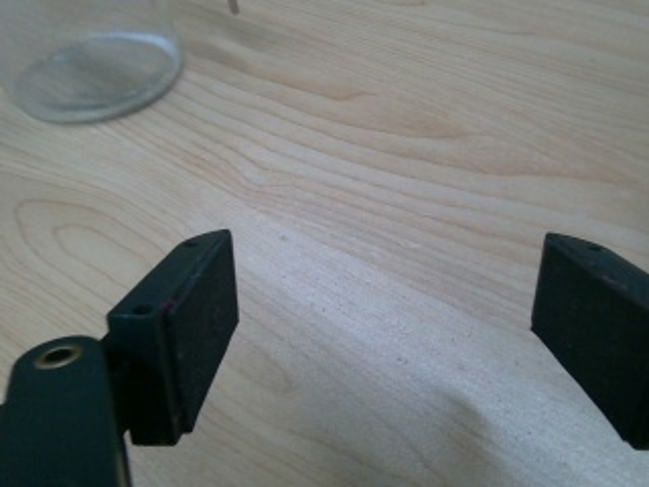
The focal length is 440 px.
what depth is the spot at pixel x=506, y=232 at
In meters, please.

0.154 m

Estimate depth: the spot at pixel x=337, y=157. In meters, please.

0.179 m

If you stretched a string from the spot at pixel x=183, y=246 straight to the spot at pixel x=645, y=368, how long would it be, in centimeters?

8.4 cm

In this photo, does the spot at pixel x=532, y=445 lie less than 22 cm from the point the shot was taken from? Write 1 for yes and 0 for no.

1

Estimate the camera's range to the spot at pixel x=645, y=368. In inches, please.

2.6 in

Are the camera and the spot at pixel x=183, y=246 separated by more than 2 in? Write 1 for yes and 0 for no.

1

